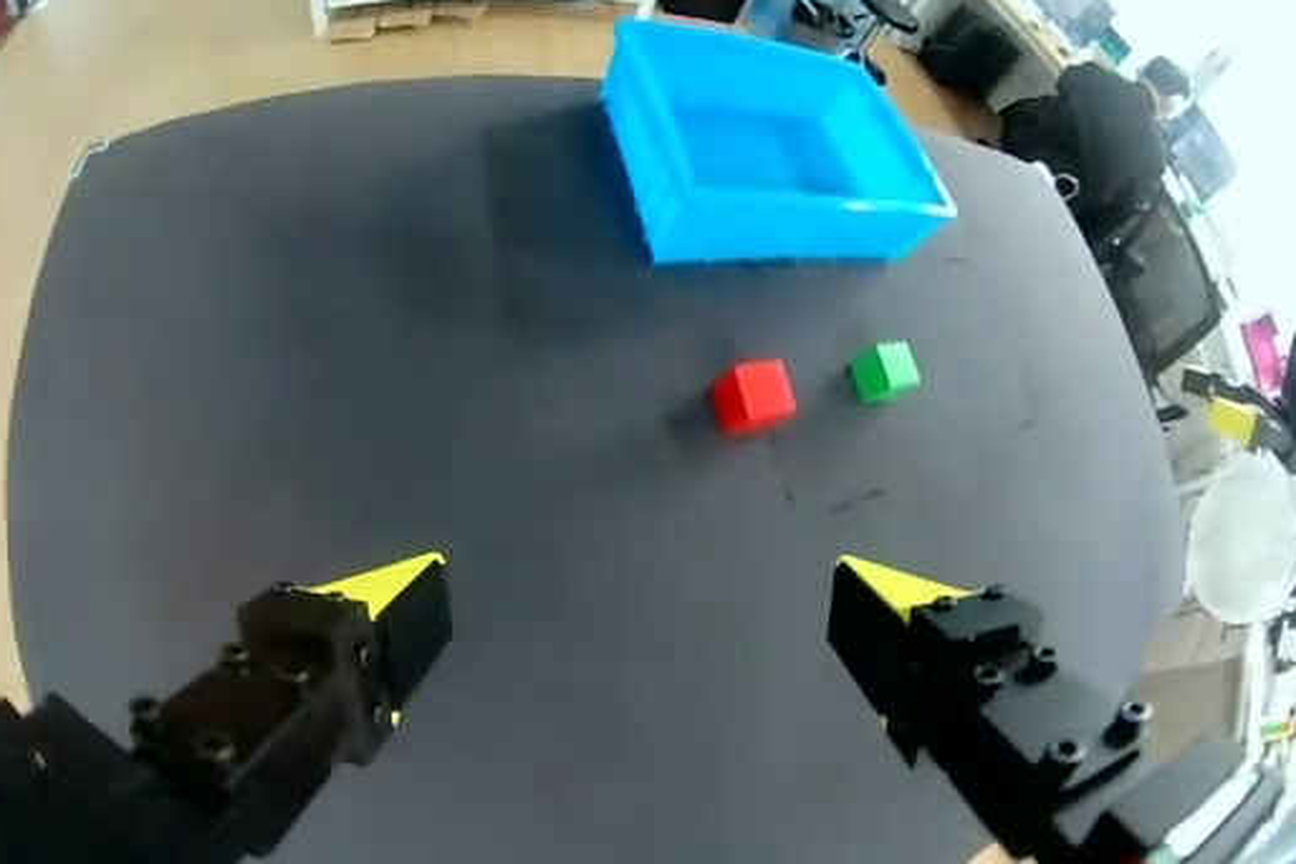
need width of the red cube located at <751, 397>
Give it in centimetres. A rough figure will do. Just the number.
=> 4
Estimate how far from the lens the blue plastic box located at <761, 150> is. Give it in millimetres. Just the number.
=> 385
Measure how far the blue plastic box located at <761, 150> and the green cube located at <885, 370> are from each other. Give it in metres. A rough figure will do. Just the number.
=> 0.20
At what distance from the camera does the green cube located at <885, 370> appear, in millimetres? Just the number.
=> 301
